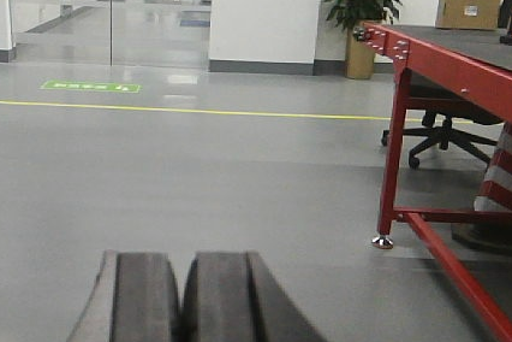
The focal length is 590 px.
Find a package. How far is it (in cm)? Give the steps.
Position in the image: (463, 9)
Opposite edges: (438, 8), (498, 11)
Size in the image = √((498 − 438)² + (11 − 8)²) = 60 px
Actual size ≈ 22.8 cm
Depth = focal length × actual size ÷ size in the image = 590 × 22.8 ÷ 60 = 224.2 cm
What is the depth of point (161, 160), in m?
3.060
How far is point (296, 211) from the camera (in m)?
2.501
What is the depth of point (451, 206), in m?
2.585
